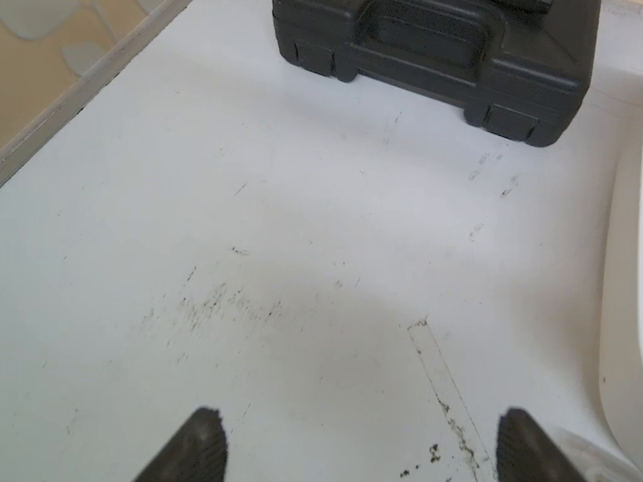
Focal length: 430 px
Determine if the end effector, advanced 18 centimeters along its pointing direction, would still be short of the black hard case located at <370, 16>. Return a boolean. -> true
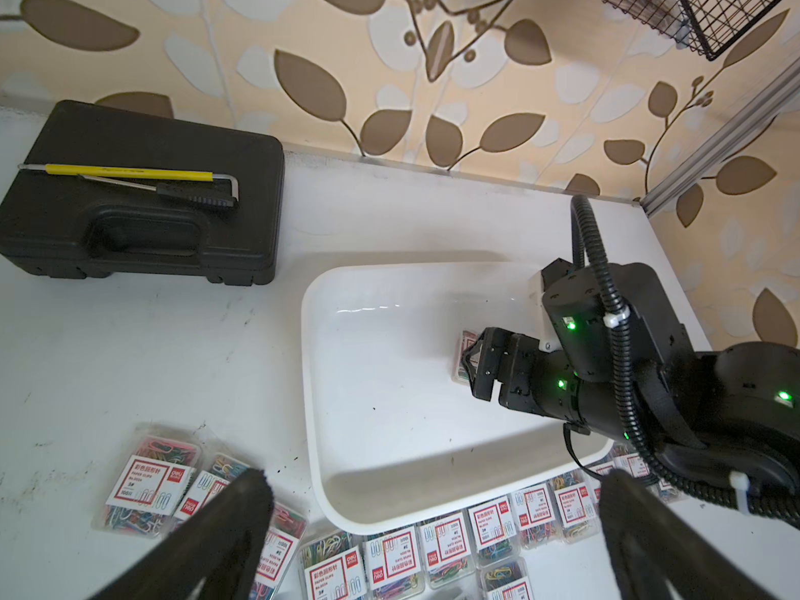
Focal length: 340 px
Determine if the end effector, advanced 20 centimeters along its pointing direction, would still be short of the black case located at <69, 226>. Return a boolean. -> true
